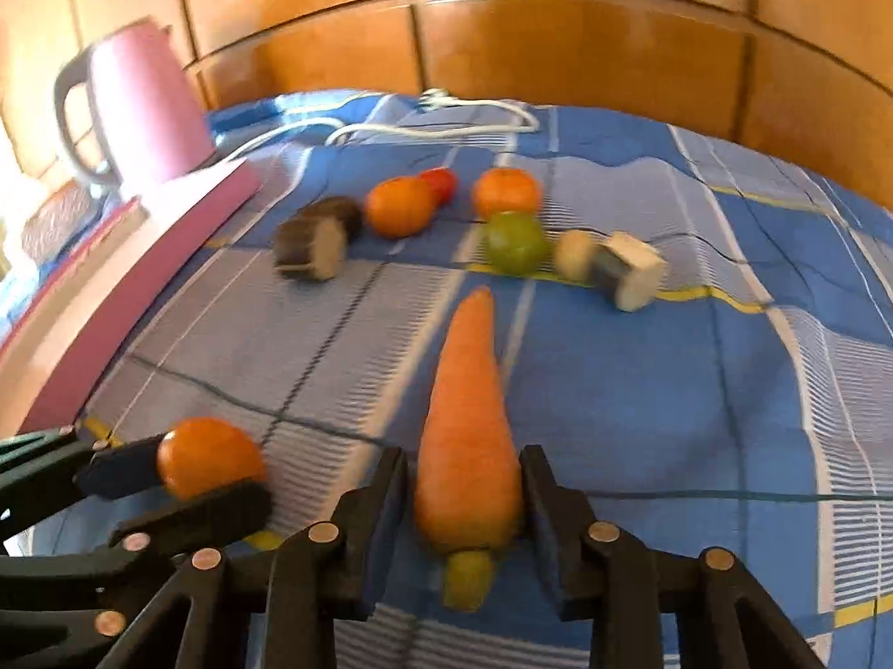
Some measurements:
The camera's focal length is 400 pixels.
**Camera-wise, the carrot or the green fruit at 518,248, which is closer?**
The closer one is the carrot.

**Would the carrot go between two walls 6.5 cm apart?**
Yes

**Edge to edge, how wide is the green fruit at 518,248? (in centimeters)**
Close to 3.1 cm.

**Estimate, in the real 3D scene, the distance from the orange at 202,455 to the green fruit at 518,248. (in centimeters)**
Approximately 15.4 cm.

